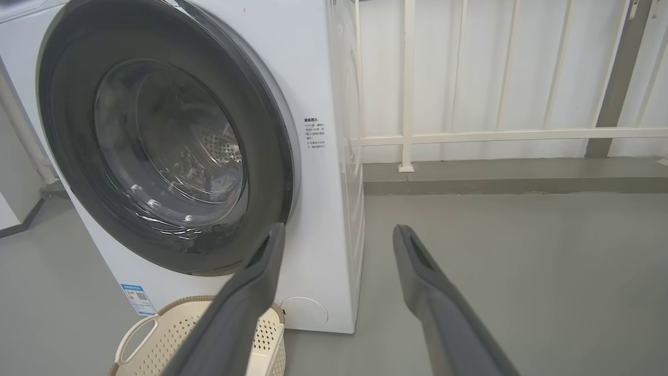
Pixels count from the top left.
Say the depth of pixel x=236, y=198.
[A] 855 millimetres [B] 1539 millimetres [C] 2771 millimetres [D] 475 millimetres
D
Pixel x=589, y=163: less than 510 millimetres from camera?
[A] No [B] Yes
A
How much farther away does the white railing at x=503, y=135 sit than pixel x=159, y=163?
[A] 158 millimetres [B] 586 millimetres [C] 304 millimetres [D] 82 millimetres
B
Which one's further back, pixel x=52, y=230 or pixel x=605, y=122?
[A] pixel x=52, y=230 [B] pixel x=605, y=122
A
Which one's further back, pixel x=30, y=212 or pixel x=509, y=45?
[A] pixel x=509, y=45 [B] pixel x=30, y=212
B
In the actual world, the white railing at x=503, y=135 is how far from pixel x=52, y=230?
[A] 4567 millimetres [B] 2107 millimetres [C] 972 millimetres
B
